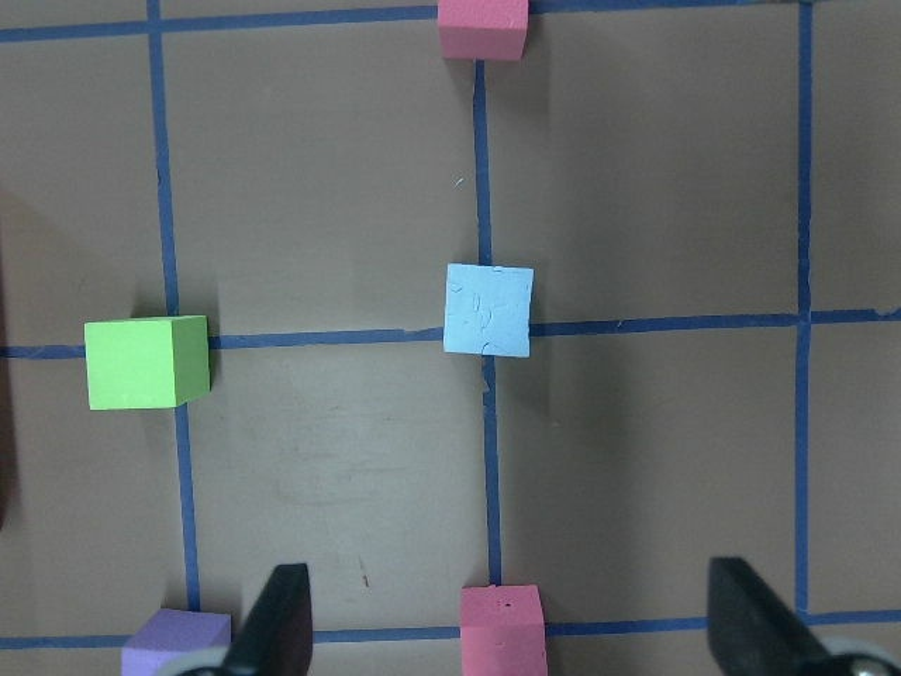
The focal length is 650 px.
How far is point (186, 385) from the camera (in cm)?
47.2
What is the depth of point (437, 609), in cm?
51.9
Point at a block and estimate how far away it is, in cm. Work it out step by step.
Position in the image: (145, 362)
Edge pixels: (144, 318), (150, 407)
Apparent span = √((150 - 144)² + (407 - 318)²) = 89 px
Physical span ≈ 6.2 cm
Depth = focal length × physical span / apparent span = 650 × 6.2 / 89 = 45.3 cm
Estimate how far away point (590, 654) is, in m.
0.52
